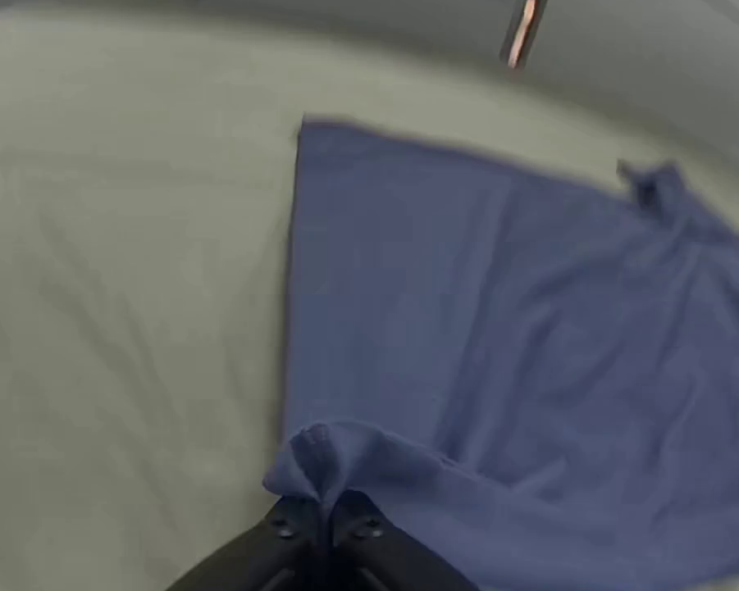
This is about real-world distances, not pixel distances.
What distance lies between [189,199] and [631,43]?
157.1 centimetres

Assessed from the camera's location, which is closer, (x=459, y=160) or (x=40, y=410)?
(x=40, y=410)

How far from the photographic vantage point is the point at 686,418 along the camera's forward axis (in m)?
0.254

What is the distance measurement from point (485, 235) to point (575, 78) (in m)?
1.360

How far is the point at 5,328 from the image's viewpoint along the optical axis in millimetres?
200

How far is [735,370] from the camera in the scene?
302 millimetres

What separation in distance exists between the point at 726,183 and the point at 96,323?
1071 millimetres

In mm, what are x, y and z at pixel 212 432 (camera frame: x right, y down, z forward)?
(-71, 63, 198)

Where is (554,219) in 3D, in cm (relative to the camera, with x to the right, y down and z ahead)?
(15.9, -6.5, 38.0)

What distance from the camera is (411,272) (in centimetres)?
28.9

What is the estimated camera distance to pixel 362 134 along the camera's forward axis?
43.3 centimetres

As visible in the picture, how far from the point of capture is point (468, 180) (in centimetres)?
39.6

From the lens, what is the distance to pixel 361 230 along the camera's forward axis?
1.034 feet

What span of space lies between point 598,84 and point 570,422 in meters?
1.522

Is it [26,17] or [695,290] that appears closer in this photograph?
[695,290]

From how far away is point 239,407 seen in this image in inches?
8.29

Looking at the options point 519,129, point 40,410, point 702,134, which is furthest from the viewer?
point 702,134

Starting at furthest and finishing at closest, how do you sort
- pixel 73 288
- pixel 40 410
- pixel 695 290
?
1. pixel 695 290
2. pixel 73 288
3. pixel 40 410

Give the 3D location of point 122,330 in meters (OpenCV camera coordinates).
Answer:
(-0.130, 0.019, 0.222)

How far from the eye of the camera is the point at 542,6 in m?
1.201

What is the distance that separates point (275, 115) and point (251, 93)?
5.8cm

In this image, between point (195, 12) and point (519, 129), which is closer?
point (519, 129)

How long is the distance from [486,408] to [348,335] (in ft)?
0.270
